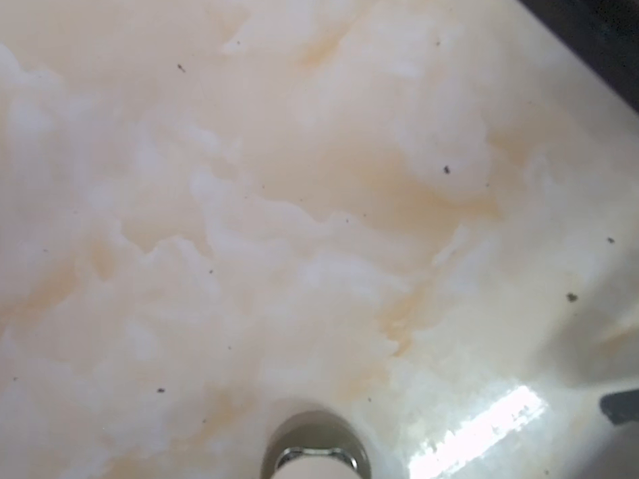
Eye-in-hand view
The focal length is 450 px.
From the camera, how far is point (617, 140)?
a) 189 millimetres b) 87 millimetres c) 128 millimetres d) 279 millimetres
c
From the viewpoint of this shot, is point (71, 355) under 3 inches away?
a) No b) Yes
a
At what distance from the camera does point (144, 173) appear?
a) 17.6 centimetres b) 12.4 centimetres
b
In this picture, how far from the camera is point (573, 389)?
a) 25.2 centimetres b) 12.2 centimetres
b
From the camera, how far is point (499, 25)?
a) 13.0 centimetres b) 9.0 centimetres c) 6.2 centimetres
a
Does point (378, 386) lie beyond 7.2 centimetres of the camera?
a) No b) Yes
b
